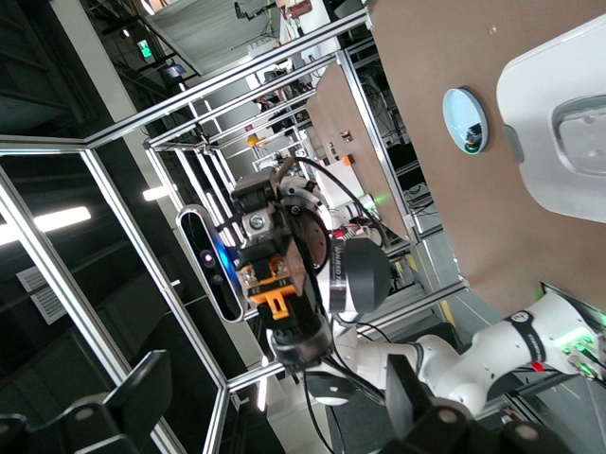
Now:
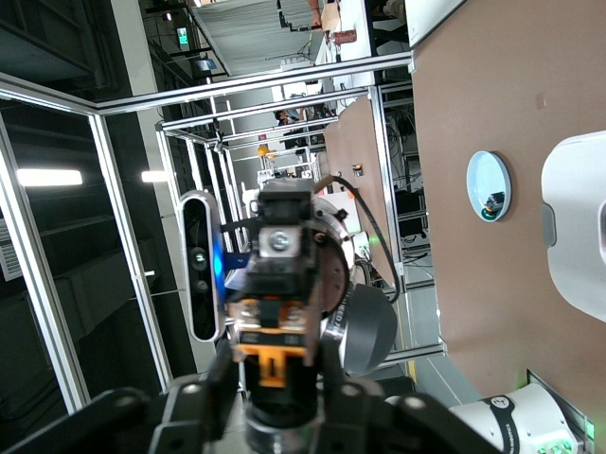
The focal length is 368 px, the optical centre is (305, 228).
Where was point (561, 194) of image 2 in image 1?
[517, 112]
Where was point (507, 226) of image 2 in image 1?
[491, 154]
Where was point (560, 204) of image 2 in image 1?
[518, 122]
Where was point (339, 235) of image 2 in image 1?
[313, 204]
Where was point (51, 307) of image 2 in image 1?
[98, 332]
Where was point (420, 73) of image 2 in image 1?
[379, 27]
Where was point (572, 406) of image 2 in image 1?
[585, 303]
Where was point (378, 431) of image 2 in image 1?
on the gripper
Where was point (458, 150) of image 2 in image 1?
[431, 94]
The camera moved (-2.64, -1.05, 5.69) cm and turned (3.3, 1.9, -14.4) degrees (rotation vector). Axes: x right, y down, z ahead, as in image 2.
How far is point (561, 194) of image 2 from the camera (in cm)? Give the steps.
Same point in image 1: (517, 112)
Lens distortion: small
Corrected for the turn = (517, 112) rotated by (-3.3, -1.9, 14.4) degrees = (517, 189)
Shift in x = 517 - 561 = -44 px
Pixels from centre = 517 - 305 = 212 px
Depth = (focal length × move right - pixels from centre × move ahead) / shift = (368 × (-2.64) - 212 × 5.69) / (-44) = (-971.52 - 1206.28) / (-44) = -2177.8 / (-44) = 49.5 cm
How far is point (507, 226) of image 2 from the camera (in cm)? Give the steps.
Same point in image 1: (491, 154)
Lens distortion: small
Corrected for the turn = (491, 154) rotated by (-3.3, -1.9, 14.4) degrees = (485, 222)
Shift in x = 485 - 507 = -22 px
Pixels from centre = 485 - 305 = 180 px
Depth = (focal length × move right - pixels from centre × move ahead) / shift = (368 × (-2.64) - 180 × 5.69) / (-22) = (-971.52 - 1024.2) / (-22) = -1995.72 / (-22) = 90.7 cm
